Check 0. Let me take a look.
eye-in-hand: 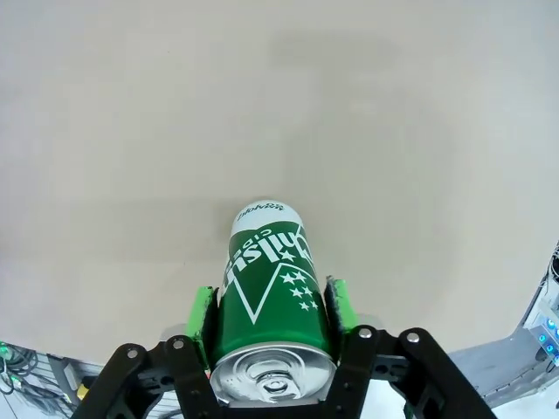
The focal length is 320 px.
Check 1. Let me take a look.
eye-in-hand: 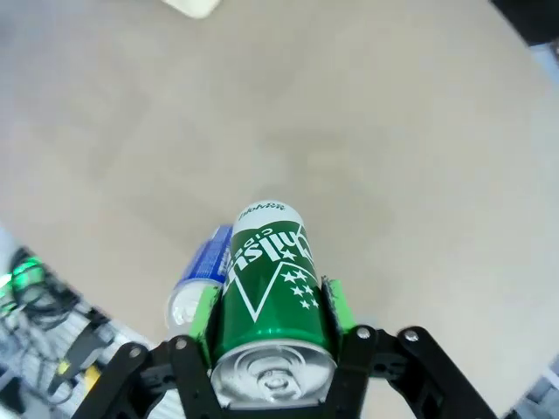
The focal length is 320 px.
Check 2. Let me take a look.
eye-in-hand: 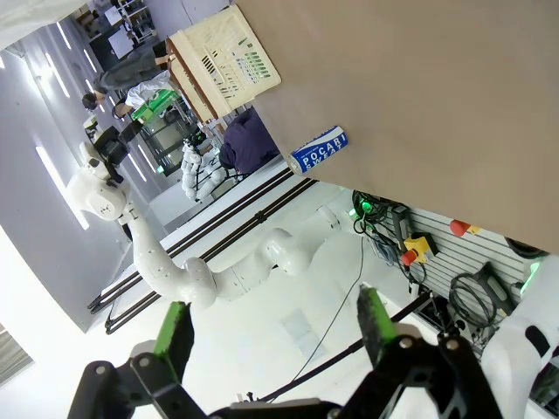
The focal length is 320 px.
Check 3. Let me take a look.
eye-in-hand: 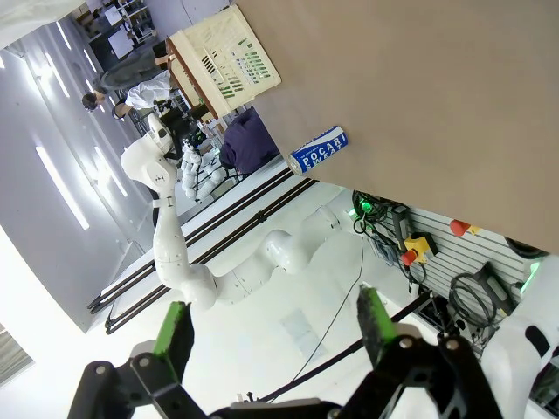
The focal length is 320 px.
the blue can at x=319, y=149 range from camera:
66 cm
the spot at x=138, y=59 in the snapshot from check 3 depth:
258 cm
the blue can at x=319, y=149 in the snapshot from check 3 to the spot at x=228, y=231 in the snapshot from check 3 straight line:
121 cm
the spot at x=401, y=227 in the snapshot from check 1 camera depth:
32 cm
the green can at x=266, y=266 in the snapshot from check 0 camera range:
14 cm
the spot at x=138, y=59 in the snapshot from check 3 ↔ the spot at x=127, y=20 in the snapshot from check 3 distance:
566 cm
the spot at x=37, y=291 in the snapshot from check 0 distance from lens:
25 cm
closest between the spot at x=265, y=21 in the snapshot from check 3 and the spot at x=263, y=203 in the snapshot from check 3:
the spot at x=265, y=21 in the snapshot from check 3
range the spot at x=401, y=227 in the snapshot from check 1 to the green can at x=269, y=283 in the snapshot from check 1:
24 cm
